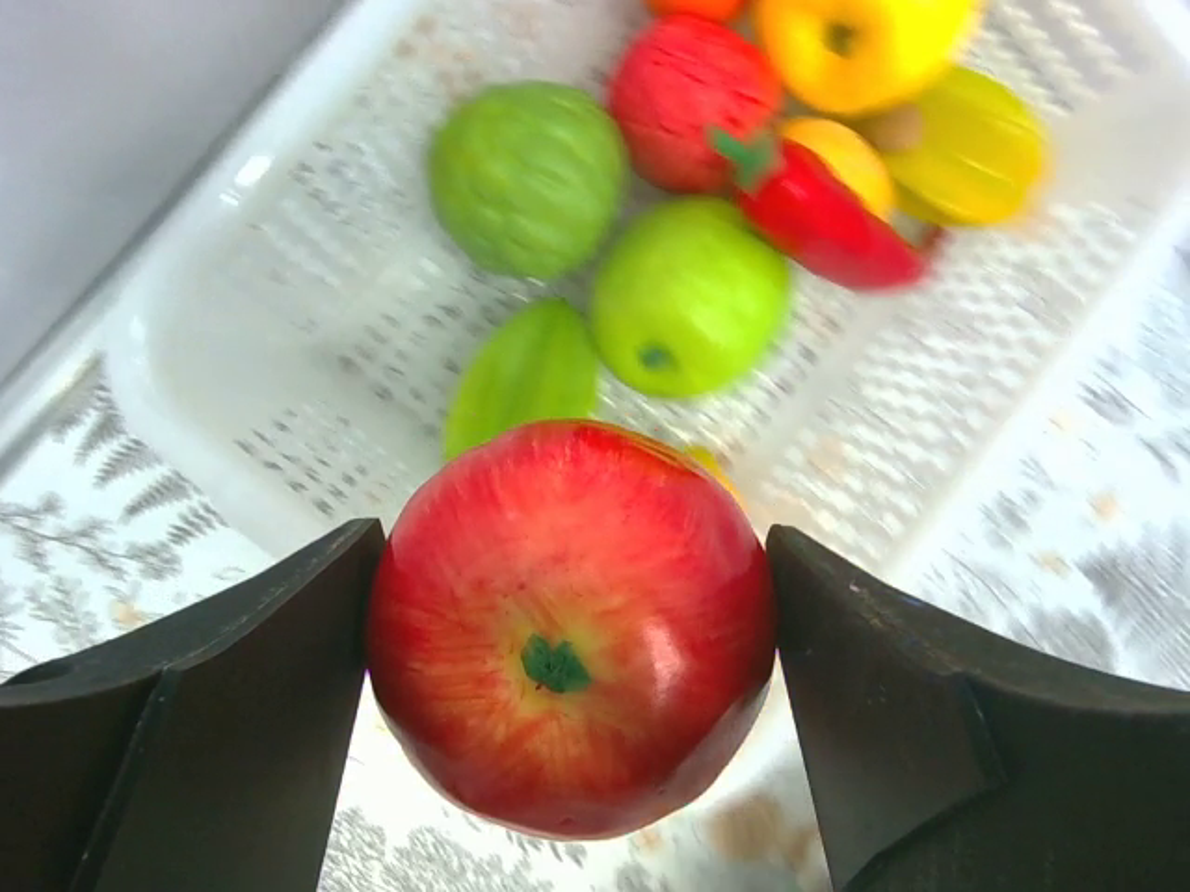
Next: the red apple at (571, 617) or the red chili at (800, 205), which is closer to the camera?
the red apple

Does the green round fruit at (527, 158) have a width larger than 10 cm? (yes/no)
no

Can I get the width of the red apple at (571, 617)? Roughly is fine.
approx. 7 cm

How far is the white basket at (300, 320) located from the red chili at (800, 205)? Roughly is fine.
approx. 20 cm

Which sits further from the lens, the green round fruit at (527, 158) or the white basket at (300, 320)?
the white basket

